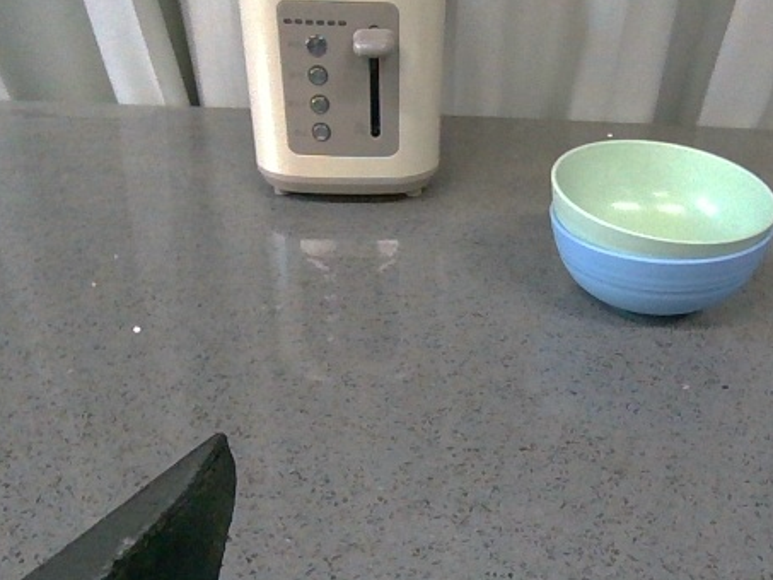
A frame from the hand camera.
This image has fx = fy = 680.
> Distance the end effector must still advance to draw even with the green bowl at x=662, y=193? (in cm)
about 39.0 centimeters
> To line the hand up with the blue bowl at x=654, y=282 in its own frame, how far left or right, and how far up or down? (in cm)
10.9 centimeters right; 10.8 centimeters down
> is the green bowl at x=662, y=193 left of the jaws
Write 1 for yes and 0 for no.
0
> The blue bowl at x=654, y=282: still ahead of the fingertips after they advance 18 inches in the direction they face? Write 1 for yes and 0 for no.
0
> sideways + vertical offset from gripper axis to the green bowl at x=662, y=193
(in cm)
14.6 centimeters right; 9.8 centimeters down
